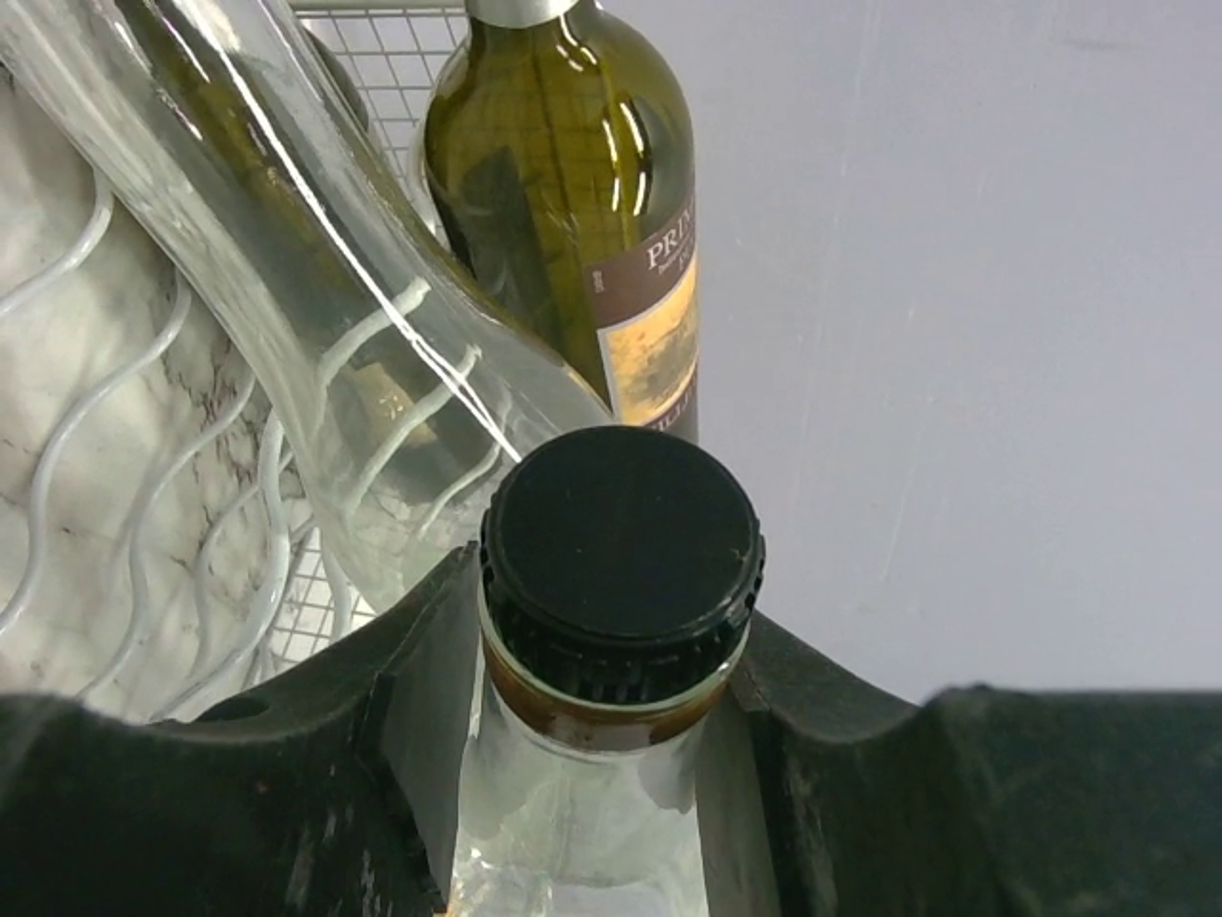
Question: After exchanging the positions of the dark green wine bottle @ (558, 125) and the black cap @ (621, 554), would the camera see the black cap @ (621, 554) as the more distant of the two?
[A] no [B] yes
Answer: [B] yes

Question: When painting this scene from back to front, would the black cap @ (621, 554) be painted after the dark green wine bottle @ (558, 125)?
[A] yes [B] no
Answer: [A] yes

